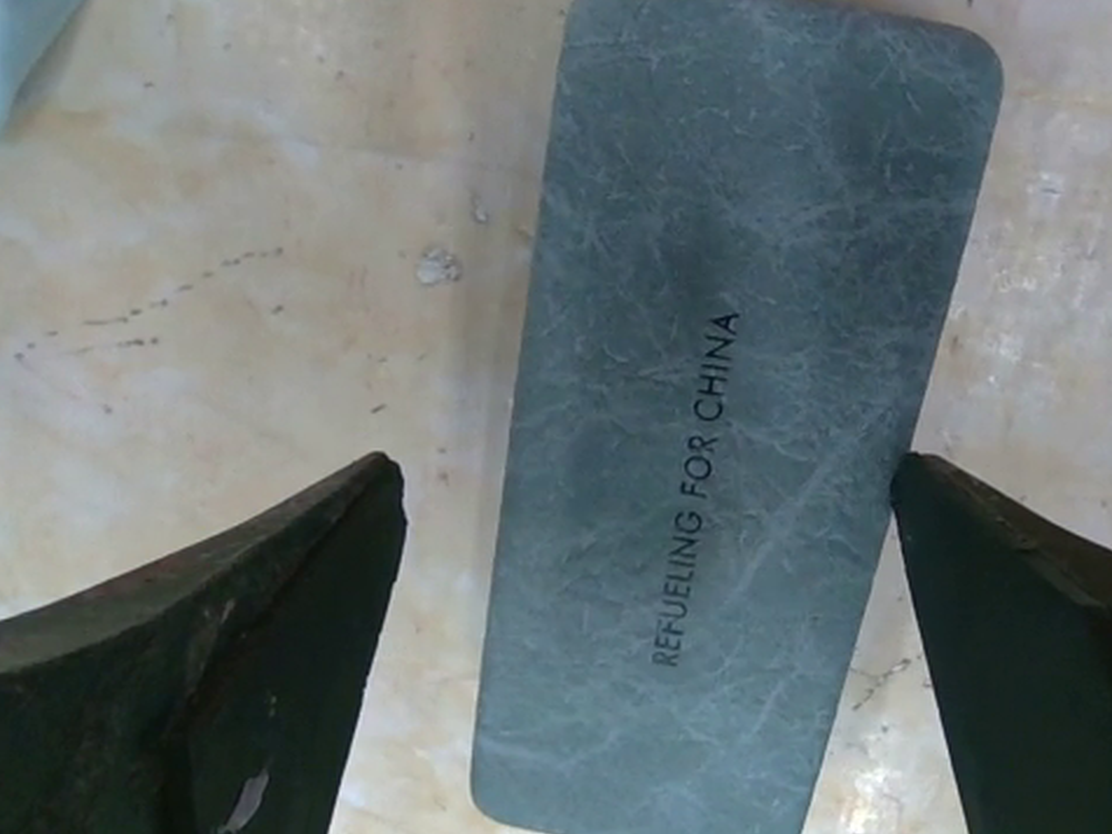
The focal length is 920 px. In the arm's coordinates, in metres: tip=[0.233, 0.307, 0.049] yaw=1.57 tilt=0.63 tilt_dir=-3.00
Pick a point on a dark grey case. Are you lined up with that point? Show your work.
Dark grey case: pixel (737, 409)
Spot straight below the gripper: (656, 462)
Offset right in the picture ≈ 0.013 m
Offset up in the picture ≈ 0.010 m
Picture right, in the arm's axes = (cos(yaw), sin(yaw)) = (cos(1.57), sin(1.57)) = (0.001, 1.000)
Picture up, in the arm's axes = (-sin(yaw), cos(yaw)) = (-1.000, 0.001)
Move = offset right · picture right + offset up · picture up = 0.013 · (0.001, 1.000) + 0.010 · (-1.000, 0.001) = (-0.010, 0.013) m
New position = tip + move = (0.233, 0.307) + (-0.010, 0.013) = (0.223, 0.320) m
Length of the move = √((-0.010)² + 0.013²) = 0.016 m
Lined up (within 0.02 m)? 0.016 < 0.02, so yes
